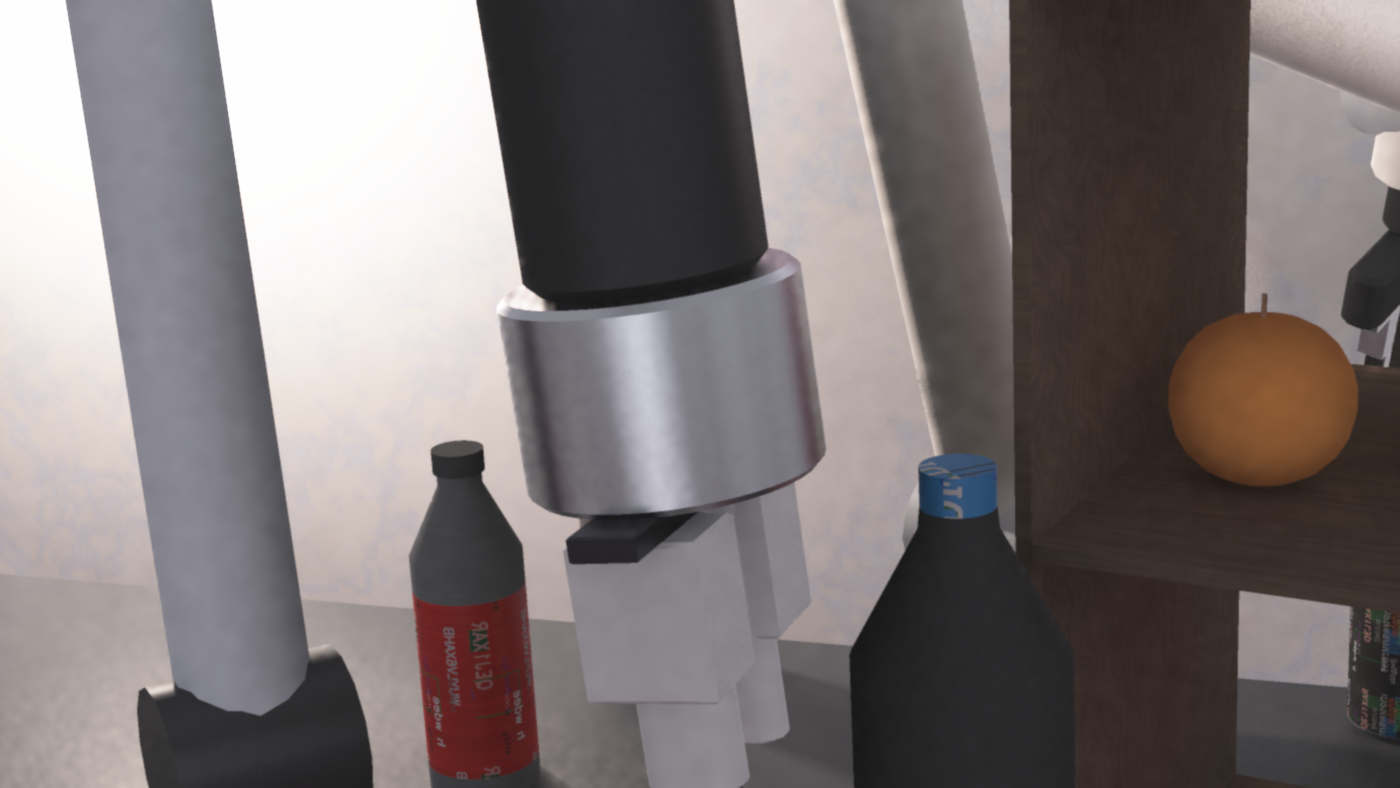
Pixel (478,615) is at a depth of 124 cm.
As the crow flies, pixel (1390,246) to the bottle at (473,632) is 65 cm.
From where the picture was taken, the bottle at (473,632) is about 125 cm away.
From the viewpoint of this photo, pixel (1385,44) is 131 cm away.
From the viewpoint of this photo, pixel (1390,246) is 143 cm away.
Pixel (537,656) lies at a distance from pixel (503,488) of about 41 cm.
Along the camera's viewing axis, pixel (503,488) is 187 cm out.
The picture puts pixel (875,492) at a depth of 176 cm.
